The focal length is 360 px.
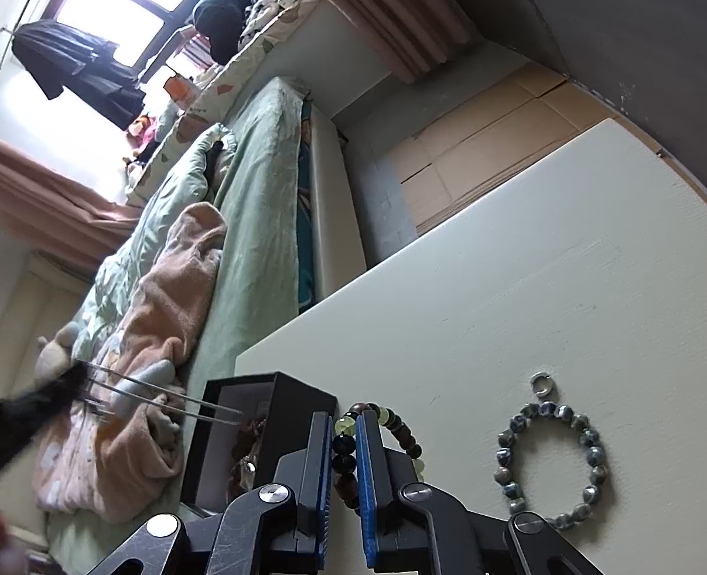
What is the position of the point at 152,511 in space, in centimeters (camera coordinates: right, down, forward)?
(-27.3, 29.4, 36.2)

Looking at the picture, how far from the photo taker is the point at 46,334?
5.370 ft

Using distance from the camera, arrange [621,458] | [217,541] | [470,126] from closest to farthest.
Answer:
1. [217,541]
2. [621,458]
3. [470,126]

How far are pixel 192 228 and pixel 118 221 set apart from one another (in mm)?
1461

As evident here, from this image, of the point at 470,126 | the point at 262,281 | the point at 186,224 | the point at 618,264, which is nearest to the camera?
the point at 618,264

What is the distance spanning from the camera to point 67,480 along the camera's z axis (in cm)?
71.4

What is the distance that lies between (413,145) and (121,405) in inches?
45.48

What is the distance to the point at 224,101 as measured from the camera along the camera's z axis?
1432 millimetres

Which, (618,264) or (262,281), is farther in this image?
(262,281)

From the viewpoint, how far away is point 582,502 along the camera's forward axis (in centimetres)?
11.9

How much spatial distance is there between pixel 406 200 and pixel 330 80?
0.817 m

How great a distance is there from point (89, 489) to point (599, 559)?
2.367 feet

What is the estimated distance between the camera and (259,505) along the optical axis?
0.222ft

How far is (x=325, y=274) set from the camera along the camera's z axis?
2.237 ft

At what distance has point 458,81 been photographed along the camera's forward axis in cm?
121.3

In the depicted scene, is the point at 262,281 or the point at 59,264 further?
the point at 59,264

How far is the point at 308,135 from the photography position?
1.122m

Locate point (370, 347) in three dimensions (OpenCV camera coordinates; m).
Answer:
(0.013, 0.044, 0.262)

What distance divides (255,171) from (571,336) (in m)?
0.711

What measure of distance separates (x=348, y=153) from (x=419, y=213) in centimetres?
63.2

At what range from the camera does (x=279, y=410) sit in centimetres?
21.6

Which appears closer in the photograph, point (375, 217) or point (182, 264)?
point (182, 264)

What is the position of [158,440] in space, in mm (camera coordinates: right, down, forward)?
(-238, 180, 363)
